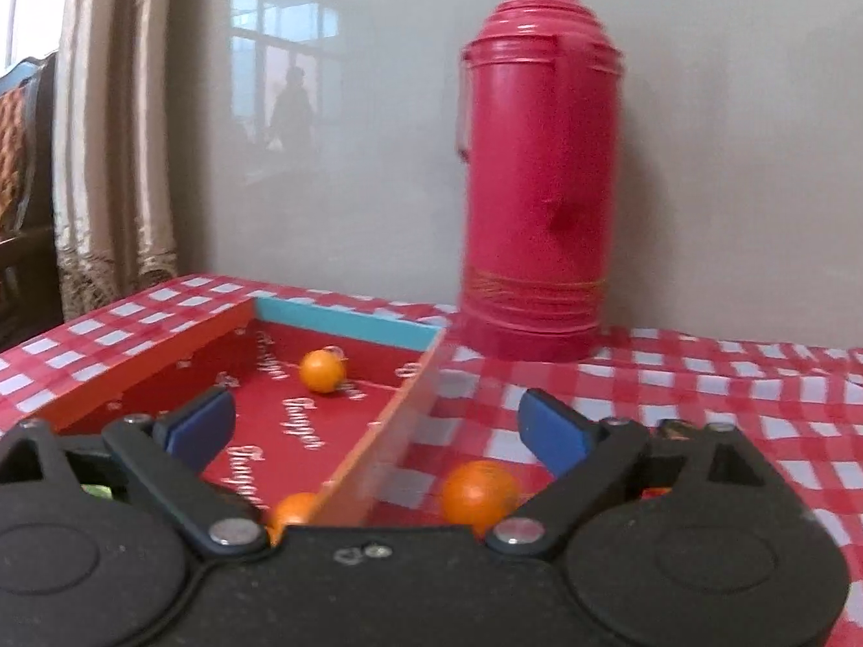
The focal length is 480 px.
> Quick check: the orange near (x=321, y=370) wider than 0.02 m? (yes/no)
yes
> In this picture, how far from the camera is the orange near (x=321, y=370)?
0.350 m
> Estimate depth: the box near (x=335, y=446).
0.298 m
